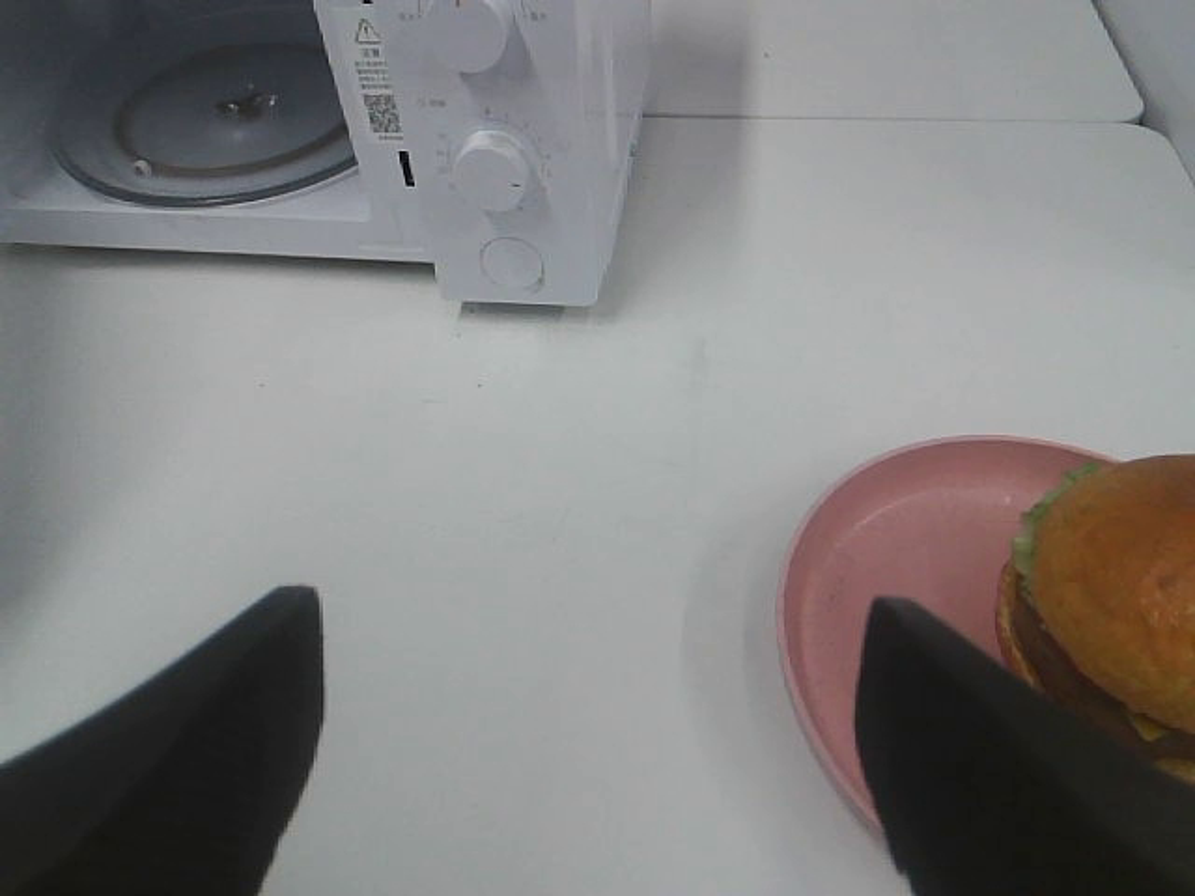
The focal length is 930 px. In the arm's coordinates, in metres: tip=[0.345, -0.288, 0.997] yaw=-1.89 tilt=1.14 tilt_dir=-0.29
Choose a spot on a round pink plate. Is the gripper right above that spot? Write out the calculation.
Round pink plate: pixel (897, 581)
Spot straight below the gripper: below the image
Offset right in the image ≈ 0.120 m
Offset up in the image ≈ 0.168 m
Image right, in the arm's axes = (cos(yaw), sin(yaw)) = (cos(-1.89), sin(-1.89)) = (-0.314, -0.949)
Image up, in the arm's axes = (-sin(yaw), cos(yaw)) = (0.949, -0.314)
Move = offset right × image right + offset up × image up = 0.120 × (-0.314, -0.949) + 0.168 × (0.949, -0.314) = (0.122, -0.167) m
Target = tip + move = (0.345, -0.288) + (0.122, -0.167) = (0.467, -0.455) m
Length of the move = √(0.122² + (-0.167)²) = 0.207 m
Lined up (within 0.02 m)? 0.207 ≥ 0.02, so no
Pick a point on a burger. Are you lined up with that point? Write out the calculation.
Burger: pixel (1119, 581)
Spot straight below the gripper: below the image
Offset right in the image ≈ 0.159 m
Offset up in the image ≈ 0.107 m
Image right, in the arm's axes = (cos(yaw), sin(yaw)) = (cos(-1.89), sin(-1.89)) = (-0.314, -0.949)
Image up, in the arm's axes = (-sin(yaw), cos(yaw)) = (0.949, -0.314)
Move = offset right × image right + offset up × image up = 0.159 × (-0.314, -0.949) + 0.107 × (0.949, -0.314) = (0.052, -0.184) m
Target = tip + move = (0.345, -0.288) + (0.052, -0.184) = (0.397, -0.472) m
Length of the move = √(0.052² + (-0.184)²) = 0.191 m
Lined up (within 0.02 m)? 0.191 ≥ 0.02, so no
